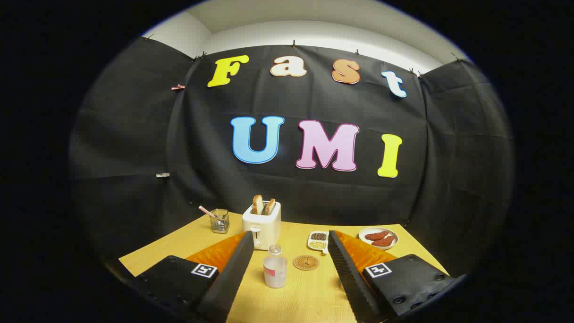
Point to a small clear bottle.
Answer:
(274, 267)

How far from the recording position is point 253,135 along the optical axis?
2.782ft

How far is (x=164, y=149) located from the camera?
787mm

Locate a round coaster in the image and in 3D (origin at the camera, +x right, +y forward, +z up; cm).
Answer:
(306, 262), at (5.9, 40.4, -38.2)

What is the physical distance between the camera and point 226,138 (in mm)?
854

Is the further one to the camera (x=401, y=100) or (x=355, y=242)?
(x=401, y=100)

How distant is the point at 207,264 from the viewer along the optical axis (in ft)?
0.232

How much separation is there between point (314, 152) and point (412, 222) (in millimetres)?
976

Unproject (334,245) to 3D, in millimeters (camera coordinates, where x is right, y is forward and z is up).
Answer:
(41, 110, -83)

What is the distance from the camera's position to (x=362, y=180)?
821 mm

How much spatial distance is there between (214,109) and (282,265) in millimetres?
984

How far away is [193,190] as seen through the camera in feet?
2.799

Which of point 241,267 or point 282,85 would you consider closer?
point 241,267

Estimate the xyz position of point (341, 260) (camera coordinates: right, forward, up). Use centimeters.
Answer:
(4.0, 8.6, -8.3)

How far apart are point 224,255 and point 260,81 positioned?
3.346 feet

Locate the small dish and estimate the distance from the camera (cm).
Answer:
(317,240), 55.7 cm

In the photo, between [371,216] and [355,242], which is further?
[371,216]

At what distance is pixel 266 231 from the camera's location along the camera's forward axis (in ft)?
1.557

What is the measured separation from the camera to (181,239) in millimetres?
454

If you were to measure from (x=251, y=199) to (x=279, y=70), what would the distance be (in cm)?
94.7

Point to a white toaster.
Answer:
[262, 225]
